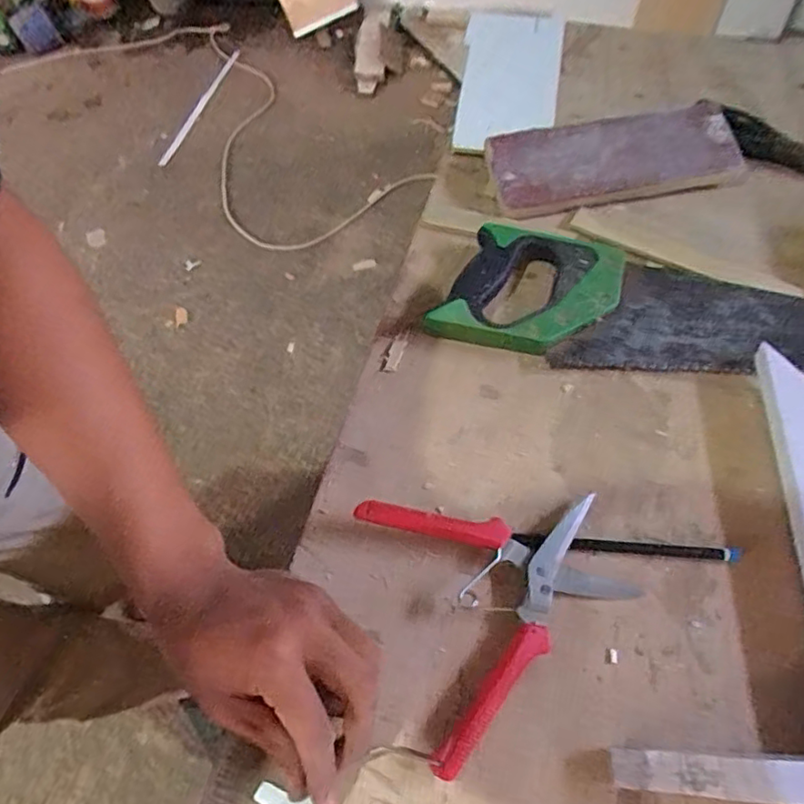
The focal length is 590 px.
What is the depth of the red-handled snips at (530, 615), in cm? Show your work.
Edge pixels: (368, 500), (454, 780)
True size ≈ 18.1 cm
Size in the image = sqrt((454 - 368)^2 + (780 - 500)^2) = 293 px
Distance = focal length * true size / size in the image = 590 * 18.1 / 293 = 36.4 cm
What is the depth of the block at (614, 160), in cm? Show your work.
Edge pixels: (489, 180), (735, 139)
True size ≈ 22.7 cm
Size in the image = sqrt((735 - 489)^2 + (180 - 139)^2) = 249 px
Distance = focal length * true size / size in the image = 590 * 22.7 / 249 = 53.8 cm
